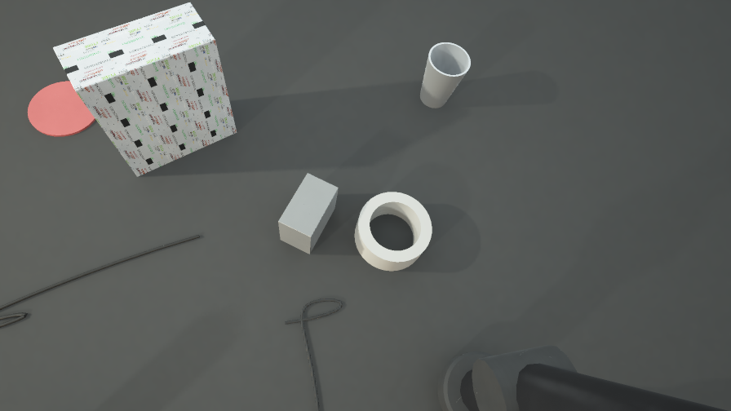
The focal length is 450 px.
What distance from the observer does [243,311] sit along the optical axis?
620mm

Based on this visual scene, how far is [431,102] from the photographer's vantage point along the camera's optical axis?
2.583ft

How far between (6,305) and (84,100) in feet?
0.97

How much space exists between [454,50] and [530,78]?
0.683 ft

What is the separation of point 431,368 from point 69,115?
0.67m

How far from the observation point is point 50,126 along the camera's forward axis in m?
0.69

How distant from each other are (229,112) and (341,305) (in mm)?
333

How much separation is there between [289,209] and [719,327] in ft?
2.29

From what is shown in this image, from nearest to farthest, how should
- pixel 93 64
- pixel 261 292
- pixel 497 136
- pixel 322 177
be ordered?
pixel 93 64
pixel 261 292
pixel 322 177
pixel 497 136

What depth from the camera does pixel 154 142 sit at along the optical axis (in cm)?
63.4

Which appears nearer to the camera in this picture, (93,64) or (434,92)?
(93,64)

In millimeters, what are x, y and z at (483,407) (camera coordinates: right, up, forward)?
(127, -218, 483)

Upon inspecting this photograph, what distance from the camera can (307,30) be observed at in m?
0.84

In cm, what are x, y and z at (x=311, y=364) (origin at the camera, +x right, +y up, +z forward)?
(-7.3, -21.3, 60.0)

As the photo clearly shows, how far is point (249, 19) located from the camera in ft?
2.72

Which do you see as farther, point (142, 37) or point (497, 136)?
point (497, 136)

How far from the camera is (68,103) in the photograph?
0.71 meters

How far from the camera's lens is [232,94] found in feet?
2.49

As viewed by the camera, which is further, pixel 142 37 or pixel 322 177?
pixel 322 177

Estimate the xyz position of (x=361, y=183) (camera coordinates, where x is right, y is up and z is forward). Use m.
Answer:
(-0.007, 0.036, 0.724)

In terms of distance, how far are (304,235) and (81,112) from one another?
1.386 ft

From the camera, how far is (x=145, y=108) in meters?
0.57

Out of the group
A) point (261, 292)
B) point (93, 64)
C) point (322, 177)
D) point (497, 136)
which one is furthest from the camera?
point (497, 136)
